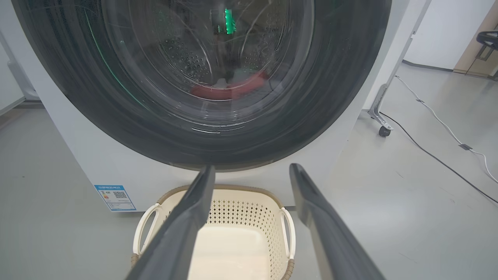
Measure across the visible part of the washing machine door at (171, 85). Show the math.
Real size ≈ 42.6 cm
Endpoints: (57, 85), (362, 85)
Size in pixels = 362 − 57 = 305 px
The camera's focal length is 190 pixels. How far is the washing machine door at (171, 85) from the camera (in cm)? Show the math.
Distance = focal length × real size / size in pixels = 190 × 42.6 / 305 = 26.5 cm
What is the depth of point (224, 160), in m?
0.372
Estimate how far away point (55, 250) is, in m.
0.358
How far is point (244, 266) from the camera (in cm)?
41.1
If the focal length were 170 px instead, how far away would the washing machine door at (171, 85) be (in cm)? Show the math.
Distance = focal length × real size / size in pixels = 170 × 42.6 / 305 = 23.7 cm
